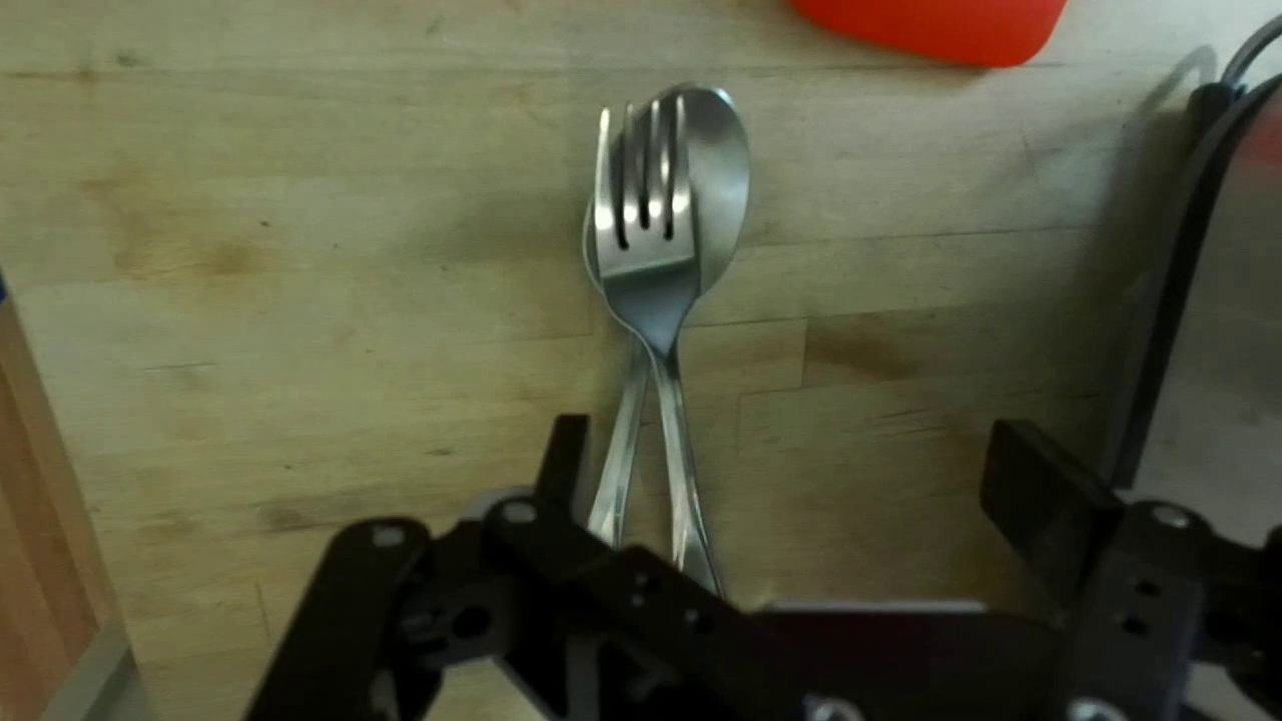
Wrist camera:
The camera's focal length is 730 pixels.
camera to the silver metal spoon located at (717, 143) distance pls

It's roughly 18 centimetres from the lens.

